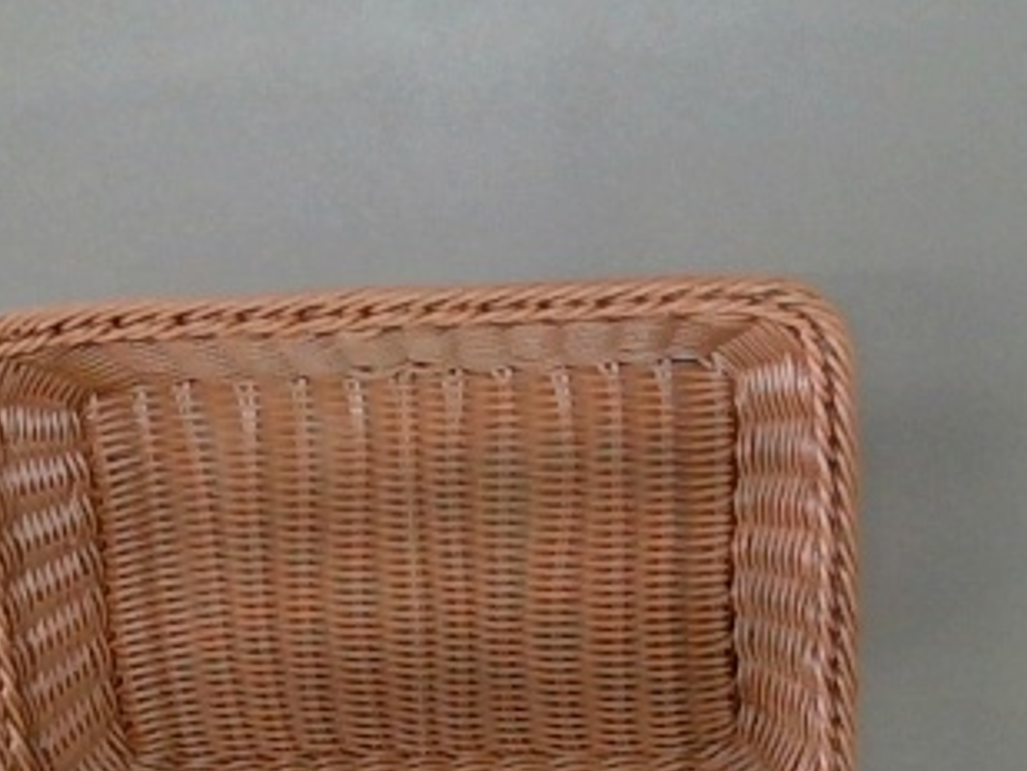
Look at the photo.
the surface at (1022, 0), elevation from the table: 0 inches
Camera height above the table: 21 inches
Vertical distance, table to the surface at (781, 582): 1 inch
